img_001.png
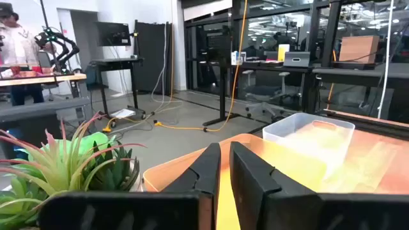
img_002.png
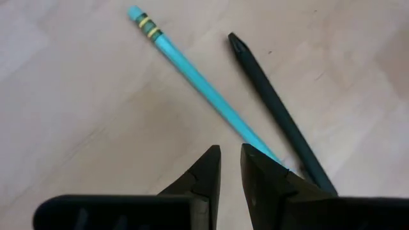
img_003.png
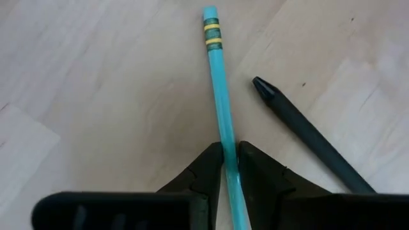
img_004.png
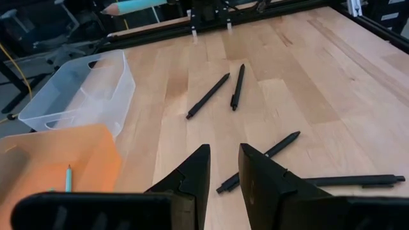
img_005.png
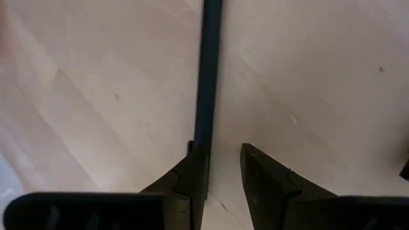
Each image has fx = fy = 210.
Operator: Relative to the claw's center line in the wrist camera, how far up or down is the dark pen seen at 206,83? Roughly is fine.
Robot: 36 mm up
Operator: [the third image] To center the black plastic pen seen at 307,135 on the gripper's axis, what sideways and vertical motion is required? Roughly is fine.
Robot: 35 mm to the right, then 16 mm up
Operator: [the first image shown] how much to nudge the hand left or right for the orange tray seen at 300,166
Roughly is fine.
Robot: 157 mm to the right
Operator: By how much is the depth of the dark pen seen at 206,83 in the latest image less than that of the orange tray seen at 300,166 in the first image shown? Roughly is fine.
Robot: 264 mm
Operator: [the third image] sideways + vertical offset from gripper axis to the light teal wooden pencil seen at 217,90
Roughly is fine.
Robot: 5 mm to the left, then 36 mm up
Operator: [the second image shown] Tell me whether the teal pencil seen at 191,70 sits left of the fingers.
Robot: yes
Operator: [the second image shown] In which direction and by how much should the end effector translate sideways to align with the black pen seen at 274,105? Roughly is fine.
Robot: 34 mm to the right
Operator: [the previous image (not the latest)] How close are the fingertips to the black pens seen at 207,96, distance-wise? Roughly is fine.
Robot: about 286 mm
